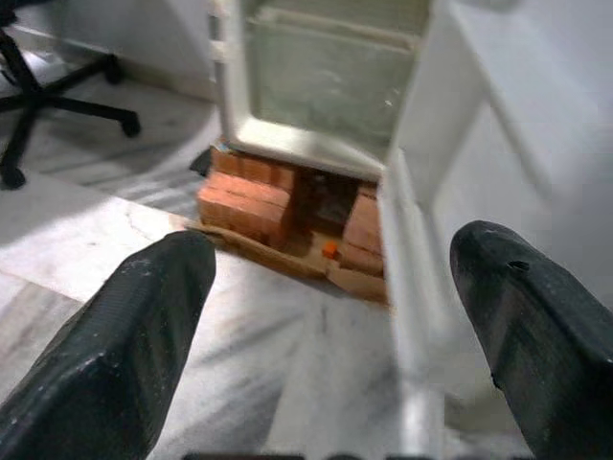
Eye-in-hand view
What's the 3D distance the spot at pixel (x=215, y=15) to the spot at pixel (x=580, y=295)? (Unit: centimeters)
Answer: 70.3 centimeters or so.
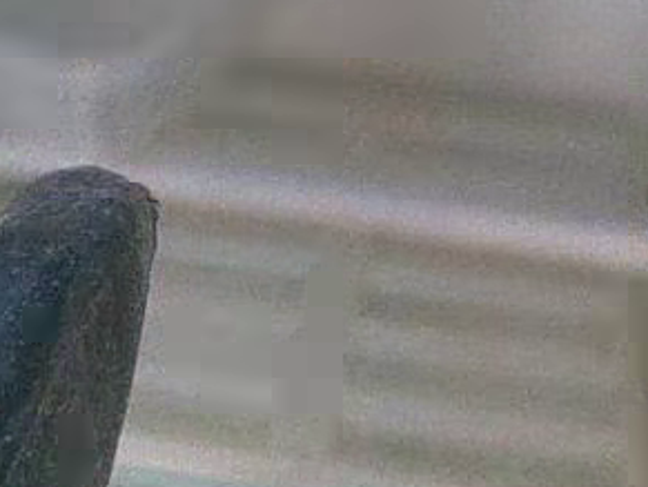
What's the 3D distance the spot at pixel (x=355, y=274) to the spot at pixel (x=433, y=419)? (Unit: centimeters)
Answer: 8.0 centimeters or so.
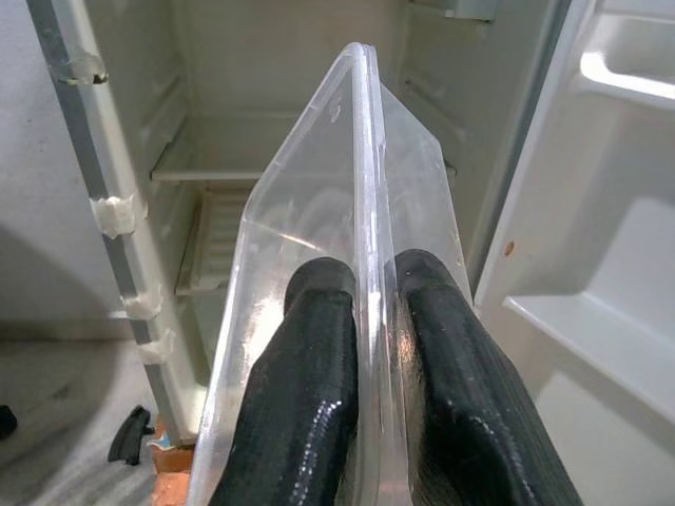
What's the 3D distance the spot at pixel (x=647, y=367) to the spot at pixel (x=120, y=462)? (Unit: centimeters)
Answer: 91.8 centimeters or so.
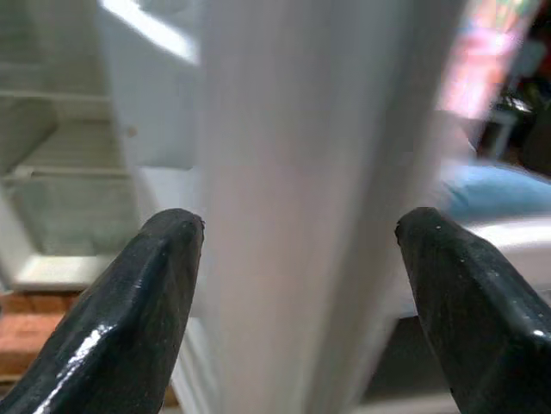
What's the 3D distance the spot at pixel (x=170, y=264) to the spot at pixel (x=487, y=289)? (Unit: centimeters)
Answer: 6.1 centimeters or so.
